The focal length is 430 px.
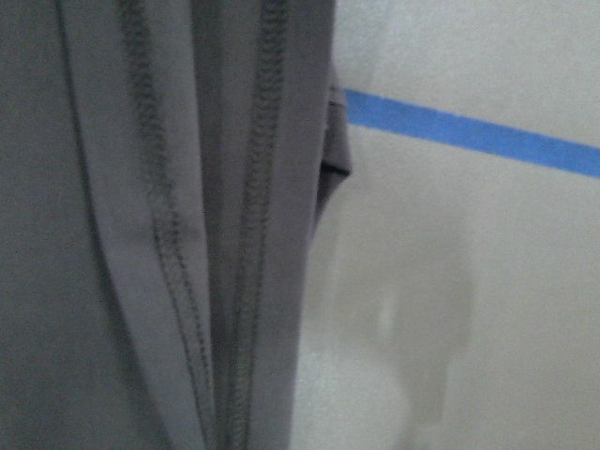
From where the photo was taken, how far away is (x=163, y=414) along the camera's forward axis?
0.136m

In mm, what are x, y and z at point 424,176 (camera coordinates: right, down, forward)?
(41, -16, 143)

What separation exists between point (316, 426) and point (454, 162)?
0.103 metres

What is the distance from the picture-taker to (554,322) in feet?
0.529

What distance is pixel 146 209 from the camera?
120mm

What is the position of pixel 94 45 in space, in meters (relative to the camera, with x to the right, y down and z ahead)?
(-0.054, -0.047, 0.113)

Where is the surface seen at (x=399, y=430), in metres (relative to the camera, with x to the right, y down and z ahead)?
(0.036, 0.076, 0.159)

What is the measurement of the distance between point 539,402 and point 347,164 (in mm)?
122

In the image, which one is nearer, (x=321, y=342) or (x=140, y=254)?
(x=140, y=254)

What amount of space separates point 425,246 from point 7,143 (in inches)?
5.11

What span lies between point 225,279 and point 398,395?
0.254 feet

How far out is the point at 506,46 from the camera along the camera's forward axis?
140mm

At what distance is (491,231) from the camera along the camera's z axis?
151 mm

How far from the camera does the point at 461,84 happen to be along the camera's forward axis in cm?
14.0

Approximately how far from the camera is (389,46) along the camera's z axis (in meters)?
0.134

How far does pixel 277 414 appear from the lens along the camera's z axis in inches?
5.57

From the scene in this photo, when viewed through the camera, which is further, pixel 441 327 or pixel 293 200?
pixel 441 327

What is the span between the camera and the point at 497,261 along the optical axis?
15.3cm

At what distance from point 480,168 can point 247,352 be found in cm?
9.8
